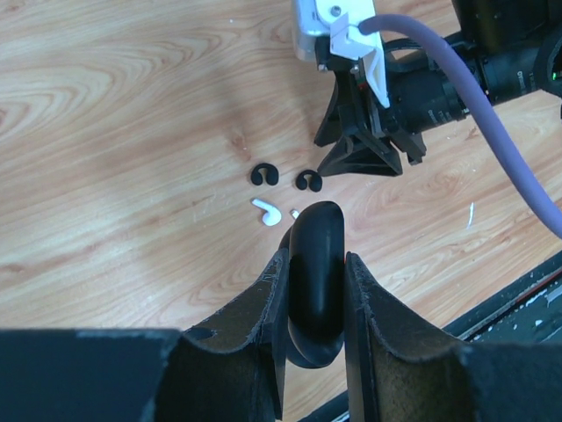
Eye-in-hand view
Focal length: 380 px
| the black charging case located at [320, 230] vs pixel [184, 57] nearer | The black charging case located at [320, 230]. |
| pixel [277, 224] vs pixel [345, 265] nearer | Pixel [345, 265]. |
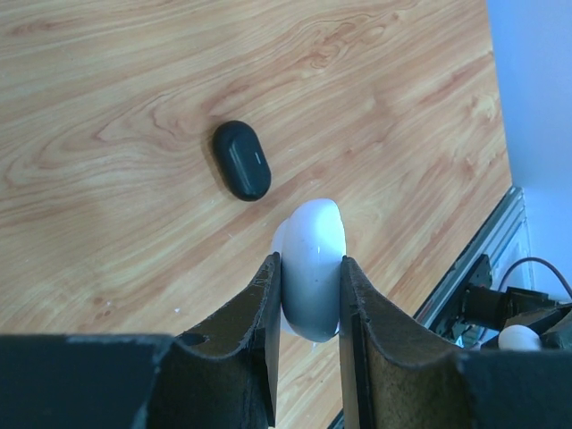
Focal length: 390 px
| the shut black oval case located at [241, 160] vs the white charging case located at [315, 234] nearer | The white charging case. |
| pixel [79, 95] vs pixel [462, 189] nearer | Pixel [79, 95]. |
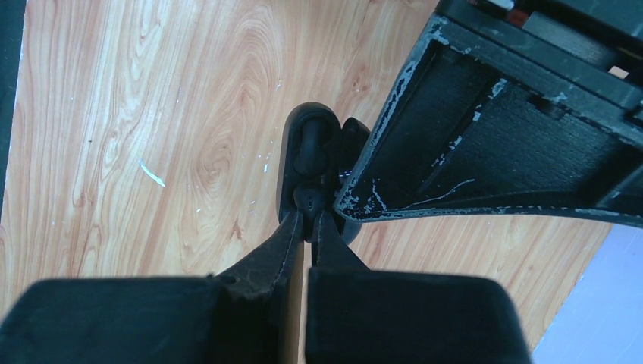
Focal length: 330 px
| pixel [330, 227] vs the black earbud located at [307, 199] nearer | Pixel [330, 227]. |
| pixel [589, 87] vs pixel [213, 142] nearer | Pixel [589, 87]. |
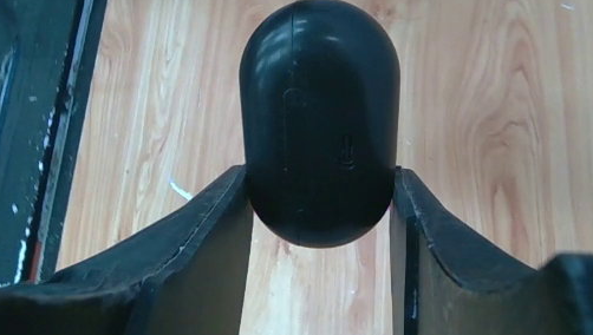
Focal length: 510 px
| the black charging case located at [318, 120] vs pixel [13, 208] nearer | The black charging case located at [318, 120]. |
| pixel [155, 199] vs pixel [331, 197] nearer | Pixel [331, 197]. |
